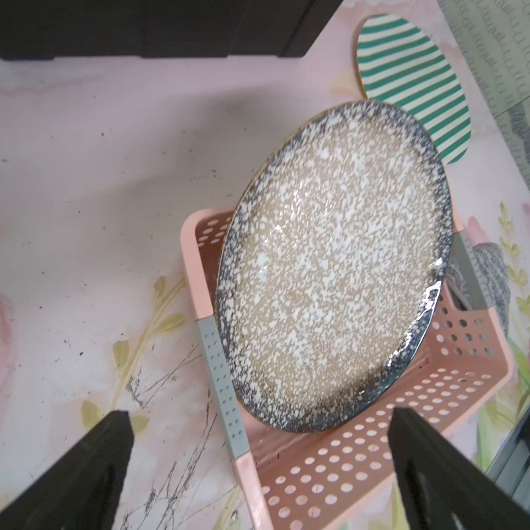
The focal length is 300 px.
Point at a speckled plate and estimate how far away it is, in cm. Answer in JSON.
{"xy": [335, 258], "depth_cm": 25.6}
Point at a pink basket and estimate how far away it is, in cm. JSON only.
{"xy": [308, 477], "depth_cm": 23.2}
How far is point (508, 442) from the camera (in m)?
0.388
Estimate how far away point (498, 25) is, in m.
0.586
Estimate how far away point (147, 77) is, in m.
0.295
